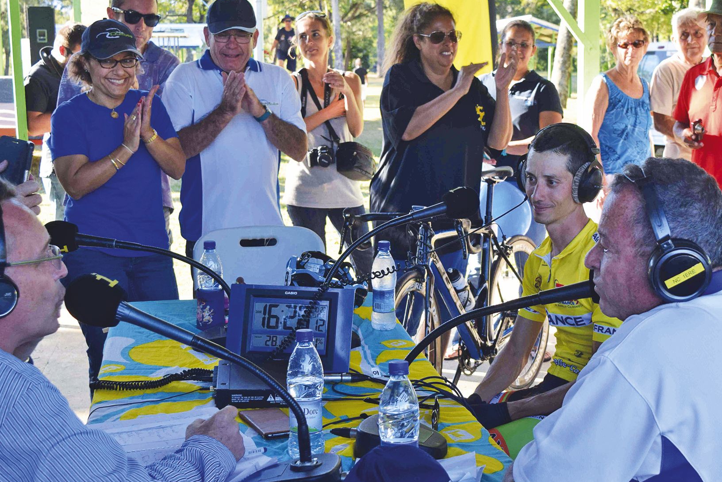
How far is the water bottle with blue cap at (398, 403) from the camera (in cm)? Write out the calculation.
Edge pixels: (401, 360), (398, 444)
Real span ≈ 20.0 cm
Span in the image = √((401 − 398)² + (444 − 360)²) = 84 px
Focal length ≈ 810 px
Depth = focal length × real span ÷ span in the image = 810 × 20.0 ÷ 84 = 192.9 cm
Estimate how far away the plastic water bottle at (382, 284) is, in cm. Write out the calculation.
Edge pixels: (384, 240), (384, 330)
Real span ≈ 33.4 cm
Span in the image = 330 − 240 = 90 px
Depth = focal length × real span ÷ span in the image = 810 × 33.4 ÷ 90 = 300.6 cm
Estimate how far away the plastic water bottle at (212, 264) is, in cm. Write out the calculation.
Edge pixels: (212, 240), (208, 289)
Real span ≈ 19.7 cm
Span in the image = √((212 − 208)² + (289 − 240)²) = 49 px
Depth = focal length × real span ÷ span in the image = 810 × 19.7 ÷ 49 = 325.7 cm
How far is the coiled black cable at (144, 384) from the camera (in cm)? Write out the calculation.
Edge pixels: (90, 388), (213, 374)
Real span ≈ 36.5 cm
Span in the image = √((213 − 90)² + (388 − 374)²) = 124 px
Depth = focal length × real span ÷ span in the image = 810 × 36.5 ÷ 124 = 238.4 cm
